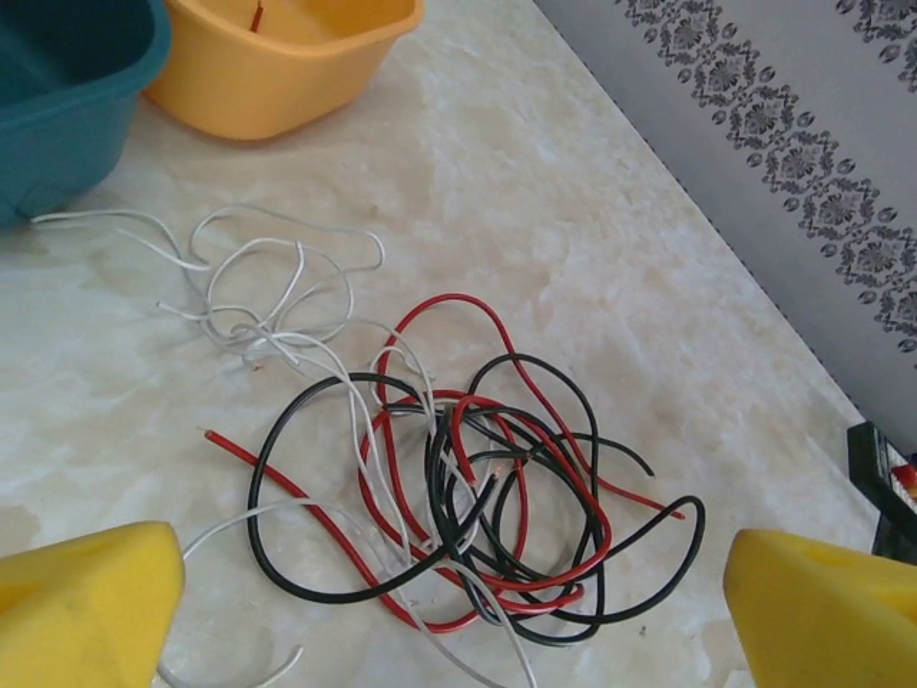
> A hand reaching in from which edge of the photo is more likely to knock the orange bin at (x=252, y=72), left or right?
left
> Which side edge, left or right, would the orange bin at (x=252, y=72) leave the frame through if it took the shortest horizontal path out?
left
